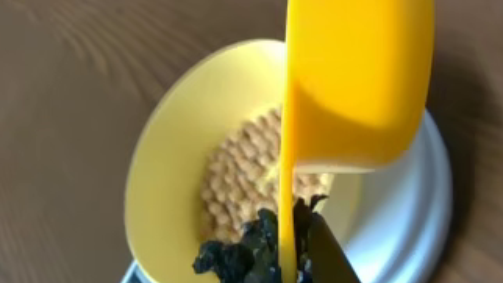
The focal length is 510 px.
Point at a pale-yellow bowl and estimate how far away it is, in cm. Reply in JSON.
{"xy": [231, 88], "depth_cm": 26.9}
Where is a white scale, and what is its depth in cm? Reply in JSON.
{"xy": [397, 232], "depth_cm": 21.1}
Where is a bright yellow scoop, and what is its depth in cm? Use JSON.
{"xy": [360, 24], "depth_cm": 9.8}
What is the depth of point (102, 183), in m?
0.409
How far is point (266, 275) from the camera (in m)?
0.070
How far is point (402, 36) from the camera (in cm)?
9.9
